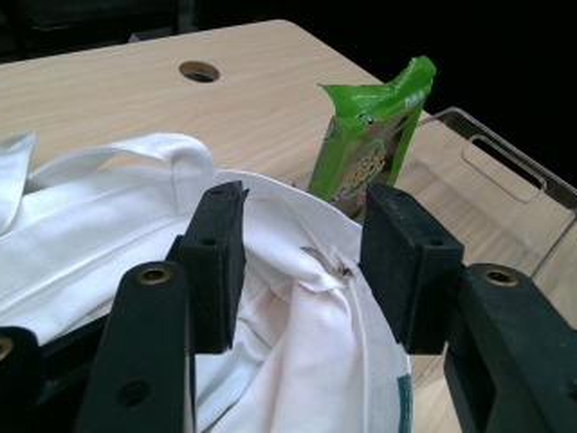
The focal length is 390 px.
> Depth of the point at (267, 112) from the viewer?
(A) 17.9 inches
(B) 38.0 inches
A
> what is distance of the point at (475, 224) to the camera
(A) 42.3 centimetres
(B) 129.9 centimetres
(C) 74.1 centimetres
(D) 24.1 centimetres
A
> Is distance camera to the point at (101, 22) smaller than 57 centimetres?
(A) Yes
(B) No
B
